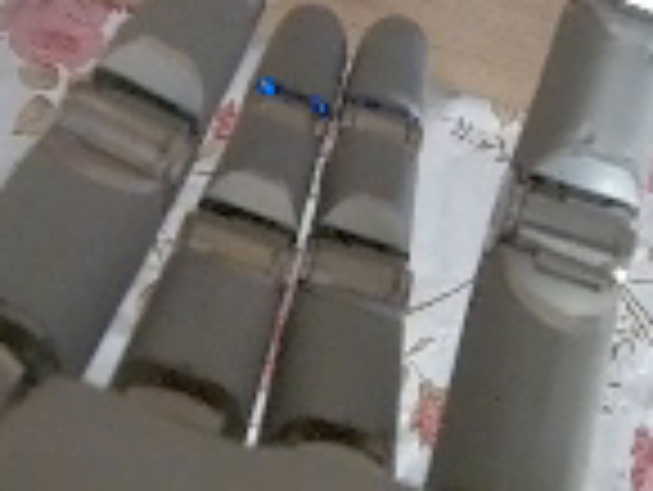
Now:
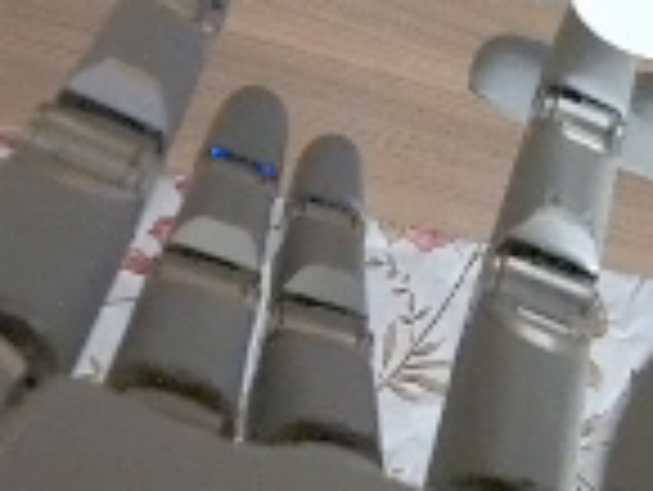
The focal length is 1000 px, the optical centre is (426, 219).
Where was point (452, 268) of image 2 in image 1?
hidden
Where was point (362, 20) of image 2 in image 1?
out of view
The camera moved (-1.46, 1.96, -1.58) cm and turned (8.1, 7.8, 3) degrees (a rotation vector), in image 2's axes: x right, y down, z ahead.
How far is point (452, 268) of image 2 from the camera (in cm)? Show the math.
In image 1: hidden, so can't triangulate
Depth ≈ 63.0 cm
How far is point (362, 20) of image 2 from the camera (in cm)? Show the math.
In image 1: out of view, so can't triangulate
Depth ≈ 42.1 cm
